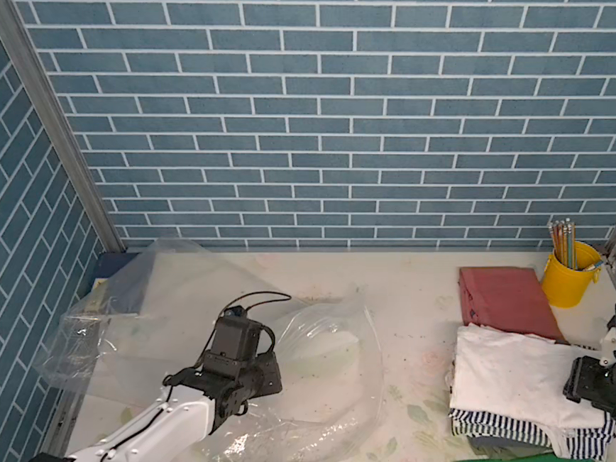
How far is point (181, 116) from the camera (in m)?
0.997
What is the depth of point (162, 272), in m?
1.183
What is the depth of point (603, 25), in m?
0.875
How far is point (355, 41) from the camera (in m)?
0.892
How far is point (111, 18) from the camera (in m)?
0.865
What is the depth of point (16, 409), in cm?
88.8
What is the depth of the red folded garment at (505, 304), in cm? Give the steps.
Opposite edges: (460, 304), (550, 304)
Real size ≈ 20.4 cm
Size in pixels = 550 − 460 = 90 px
Focal length ≈ 520 px
Depth = focal length × real size ÷ size in pixels = 520 × 20.4 ÷ 90 = 117.9 cm
